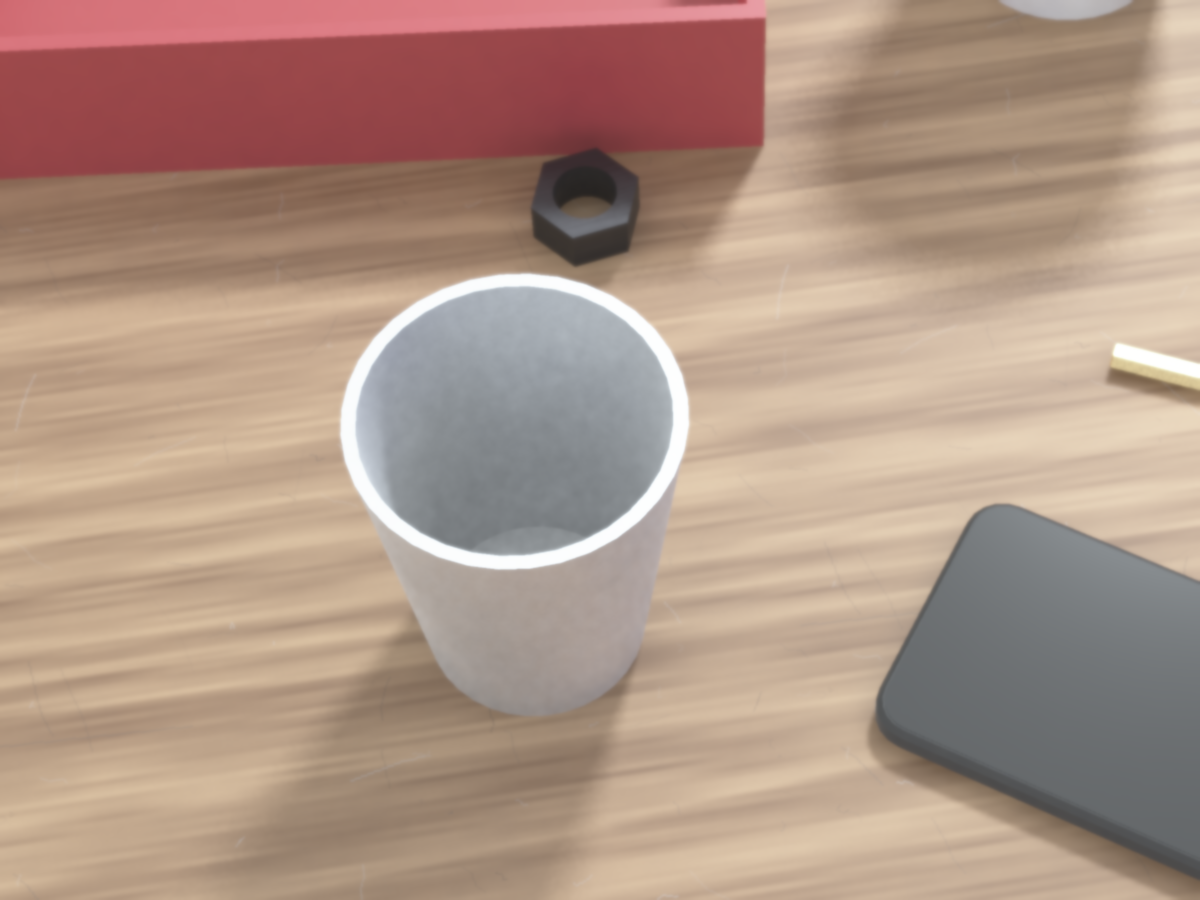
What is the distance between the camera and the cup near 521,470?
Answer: 750 mm
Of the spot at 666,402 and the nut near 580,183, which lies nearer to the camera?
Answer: the spot at 666,402
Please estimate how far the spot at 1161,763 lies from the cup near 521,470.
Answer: 166 mm
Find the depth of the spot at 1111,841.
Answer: 721 mm
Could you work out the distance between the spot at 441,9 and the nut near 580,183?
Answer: 74 mm
